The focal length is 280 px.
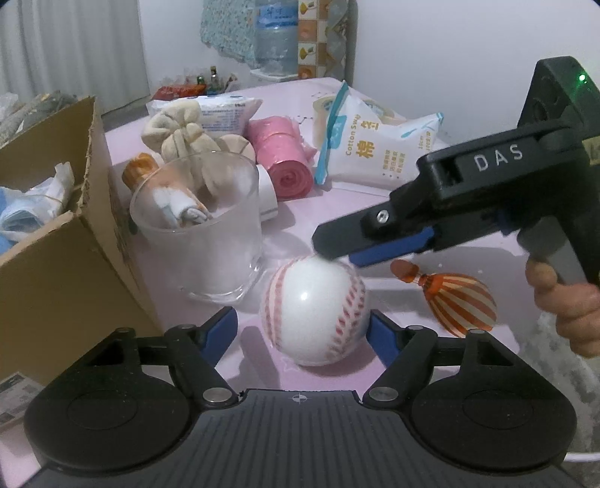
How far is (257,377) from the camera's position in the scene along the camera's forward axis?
0.148m

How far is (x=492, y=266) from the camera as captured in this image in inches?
8.02

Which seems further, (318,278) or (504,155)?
(318,278)

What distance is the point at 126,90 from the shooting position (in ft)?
6.659

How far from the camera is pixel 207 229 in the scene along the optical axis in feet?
0.428

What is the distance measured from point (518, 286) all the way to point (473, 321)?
7.0 cm

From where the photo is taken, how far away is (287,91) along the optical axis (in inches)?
19.66

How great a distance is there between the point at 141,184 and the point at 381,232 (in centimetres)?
13.9

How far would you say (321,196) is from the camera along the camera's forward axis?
0.262m

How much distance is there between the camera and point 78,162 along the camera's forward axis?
280 mm

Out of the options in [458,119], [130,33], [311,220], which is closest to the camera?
[311,220]

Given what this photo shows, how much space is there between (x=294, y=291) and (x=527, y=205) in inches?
4.68

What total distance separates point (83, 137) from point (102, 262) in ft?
1.043

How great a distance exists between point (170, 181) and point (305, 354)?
5.43 inches

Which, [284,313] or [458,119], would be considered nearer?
[284,313]

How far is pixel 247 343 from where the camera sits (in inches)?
6.43

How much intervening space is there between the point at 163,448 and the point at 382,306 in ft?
0.537

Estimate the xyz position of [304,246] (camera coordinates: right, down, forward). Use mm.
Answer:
(3, 0, 219)

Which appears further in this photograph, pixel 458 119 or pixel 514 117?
pixel 458 119

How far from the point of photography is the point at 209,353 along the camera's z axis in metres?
0.099

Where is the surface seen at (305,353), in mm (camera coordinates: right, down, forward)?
(2, 51, 127)

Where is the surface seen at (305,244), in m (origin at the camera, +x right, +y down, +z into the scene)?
(0.003, -0.001, 0.221)

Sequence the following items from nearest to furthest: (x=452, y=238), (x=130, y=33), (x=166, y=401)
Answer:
(x=166, y=401), (x=452, y=238), (x=130, y=33)
